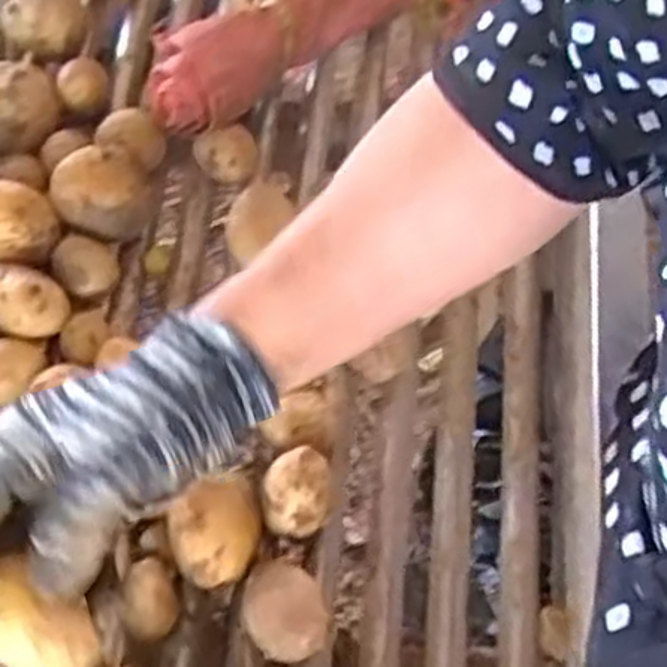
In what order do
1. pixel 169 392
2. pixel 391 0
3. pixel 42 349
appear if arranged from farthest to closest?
pixel 391 0
pixel 42 349
pixel 169 392

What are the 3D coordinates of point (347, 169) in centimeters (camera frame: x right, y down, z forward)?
(0.5, -6.4, 41.6)

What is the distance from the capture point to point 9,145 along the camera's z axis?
0.589 meters

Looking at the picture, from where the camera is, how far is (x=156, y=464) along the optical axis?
0.362 meters

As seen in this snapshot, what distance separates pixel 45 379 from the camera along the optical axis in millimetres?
512

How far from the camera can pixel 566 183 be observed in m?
0.406

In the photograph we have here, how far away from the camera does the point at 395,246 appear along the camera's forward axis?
407 millimetres

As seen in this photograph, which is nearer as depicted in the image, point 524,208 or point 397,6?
point 524,208

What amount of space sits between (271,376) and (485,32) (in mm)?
154

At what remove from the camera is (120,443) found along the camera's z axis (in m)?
0.360

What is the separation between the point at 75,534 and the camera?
0.354 metres

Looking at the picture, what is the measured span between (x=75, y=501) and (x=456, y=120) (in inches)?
8.02

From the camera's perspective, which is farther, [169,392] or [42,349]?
[42,349]

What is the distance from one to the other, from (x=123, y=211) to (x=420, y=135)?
0.204 m

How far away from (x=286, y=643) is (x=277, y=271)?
0.545 ft

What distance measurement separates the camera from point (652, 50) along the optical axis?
1.121 ft

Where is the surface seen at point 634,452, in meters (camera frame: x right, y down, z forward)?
(0.103, 0.042, 0.360)

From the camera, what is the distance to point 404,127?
41.6cm

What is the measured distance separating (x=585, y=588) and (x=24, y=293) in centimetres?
31.0

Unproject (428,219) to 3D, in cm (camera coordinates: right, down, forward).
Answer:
(3.6, -4.4, 40.6)

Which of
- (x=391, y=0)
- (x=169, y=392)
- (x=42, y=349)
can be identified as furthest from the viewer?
(x=391, y=0)

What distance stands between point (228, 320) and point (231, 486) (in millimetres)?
105
